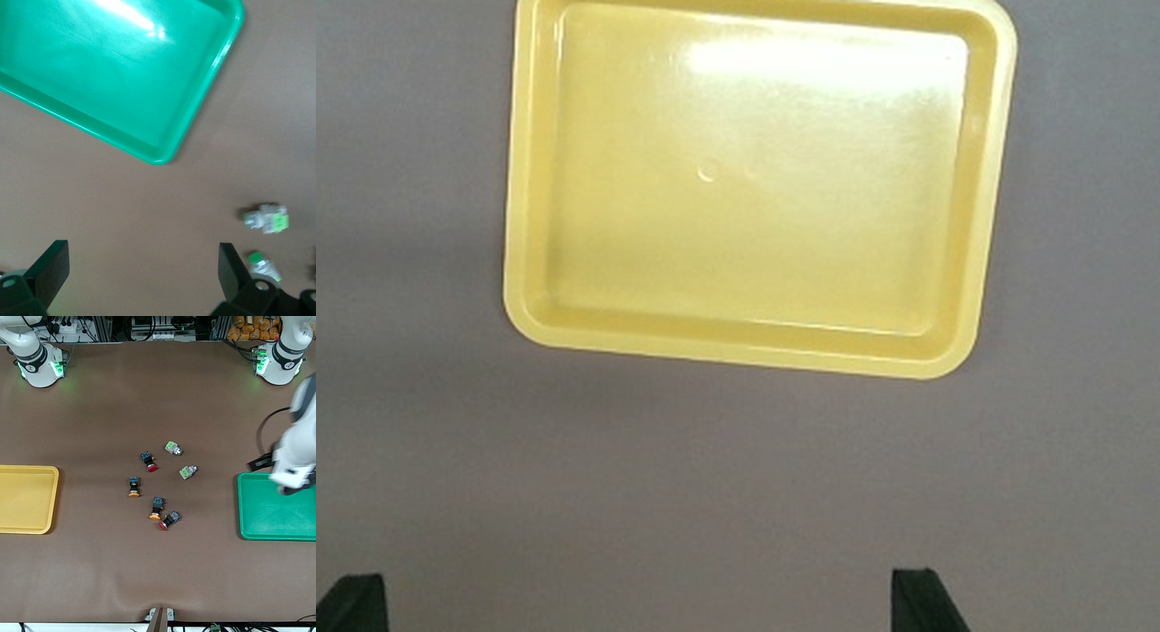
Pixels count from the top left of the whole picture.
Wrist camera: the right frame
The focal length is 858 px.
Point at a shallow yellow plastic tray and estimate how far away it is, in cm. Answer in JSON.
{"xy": [736, 341], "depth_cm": 60.8}
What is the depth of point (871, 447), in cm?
63.6
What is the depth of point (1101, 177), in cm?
59.6
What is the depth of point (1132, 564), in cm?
64.2
